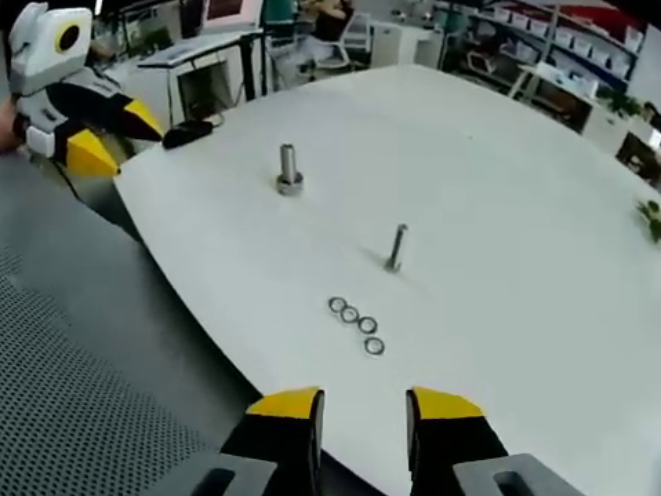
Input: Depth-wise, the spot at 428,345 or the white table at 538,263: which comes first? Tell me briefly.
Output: Going with the spot at 428,345.
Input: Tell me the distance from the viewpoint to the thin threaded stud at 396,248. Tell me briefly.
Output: Approximately 28 centimeters.
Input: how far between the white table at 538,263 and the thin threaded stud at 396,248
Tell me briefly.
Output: 20 centimeters or so.
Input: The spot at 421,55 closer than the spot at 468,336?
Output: nope
